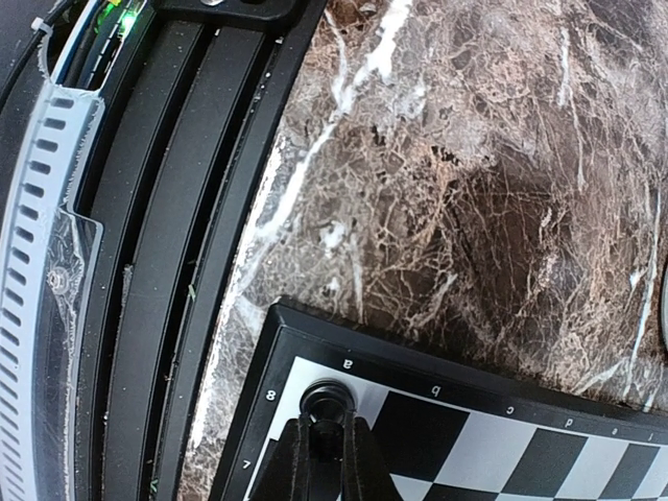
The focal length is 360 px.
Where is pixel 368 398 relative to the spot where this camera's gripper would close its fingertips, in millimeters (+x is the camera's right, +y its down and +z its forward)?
(14, -4, 17)

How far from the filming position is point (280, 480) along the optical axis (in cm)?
6.4

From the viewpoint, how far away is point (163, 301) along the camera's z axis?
0.424 ft

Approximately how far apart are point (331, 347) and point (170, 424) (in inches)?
3.23

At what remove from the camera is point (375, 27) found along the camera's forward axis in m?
0.126

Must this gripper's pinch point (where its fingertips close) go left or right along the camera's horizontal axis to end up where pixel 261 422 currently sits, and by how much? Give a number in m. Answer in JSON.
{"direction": "left", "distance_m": 0.022}

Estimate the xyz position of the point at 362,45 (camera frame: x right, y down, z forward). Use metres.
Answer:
(0.015, -0.082, 0.126)

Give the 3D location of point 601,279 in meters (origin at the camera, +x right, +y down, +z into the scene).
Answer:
(0.120, 0.012, 0.123)

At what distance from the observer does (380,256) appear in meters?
0.126

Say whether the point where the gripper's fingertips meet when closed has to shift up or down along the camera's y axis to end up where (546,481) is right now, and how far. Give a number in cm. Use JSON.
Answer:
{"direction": "down", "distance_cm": 4.4}

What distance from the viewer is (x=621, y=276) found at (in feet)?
0.401

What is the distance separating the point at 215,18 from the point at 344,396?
155 millimetres

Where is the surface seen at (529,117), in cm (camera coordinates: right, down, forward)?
(8.5, -5.5, 12.4)

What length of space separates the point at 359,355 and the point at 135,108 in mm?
132

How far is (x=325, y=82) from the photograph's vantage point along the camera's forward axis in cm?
12.7

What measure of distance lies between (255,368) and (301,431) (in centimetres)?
3.5

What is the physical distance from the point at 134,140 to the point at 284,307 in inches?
3.65

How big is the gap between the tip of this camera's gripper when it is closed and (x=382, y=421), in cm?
2.6

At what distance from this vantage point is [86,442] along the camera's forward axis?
0.427ft

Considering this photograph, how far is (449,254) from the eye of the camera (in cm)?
12.5

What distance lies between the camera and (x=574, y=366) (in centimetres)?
12.3

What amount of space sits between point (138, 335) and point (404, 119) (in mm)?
135
